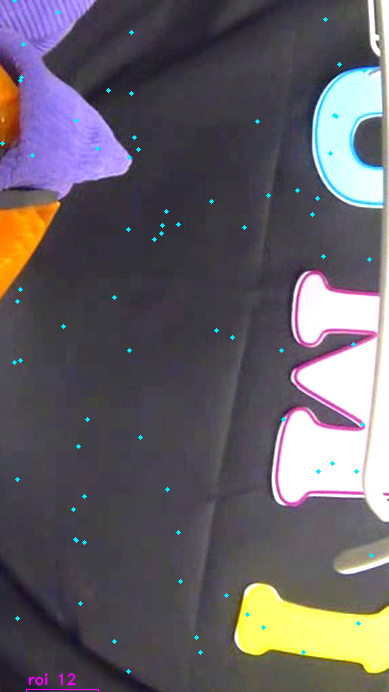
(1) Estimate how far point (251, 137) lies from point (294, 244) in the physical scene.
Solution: 7.2 inches
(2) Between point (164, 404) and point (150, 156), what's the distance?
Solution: 15.0 inches
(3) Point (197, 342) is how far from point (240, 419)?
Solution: 4.7 inches
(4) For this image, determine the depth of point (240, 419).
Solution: 21.2 inches
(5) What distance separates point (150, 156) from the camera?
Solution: 24.8 inches
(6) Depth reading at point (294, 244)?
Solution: 21.1 inches
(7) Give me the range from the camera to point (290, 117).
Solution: 21.6 inches
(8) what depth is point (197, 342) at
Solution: 22.4 inches
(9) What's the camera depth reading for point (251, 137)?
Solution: 22.4 inches
